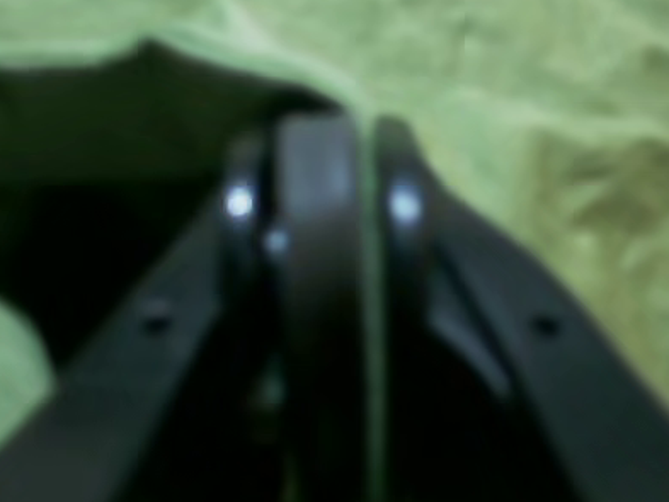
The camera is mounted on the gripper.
Of point (554, 235) and point (377, 409), the one nearer the lens is point (377, 409).
The depth of point (589, 85) is 8.8 in.
Point (555, 414) and point (548, 125) are 5.9 in apart.
The camera is separated from point (533, 121) by 8.4 in.
The scene depth at point (303, 46) is 8.2 in.
Along the camera's viewing axis, point (555, 414) is 2.8 in out.
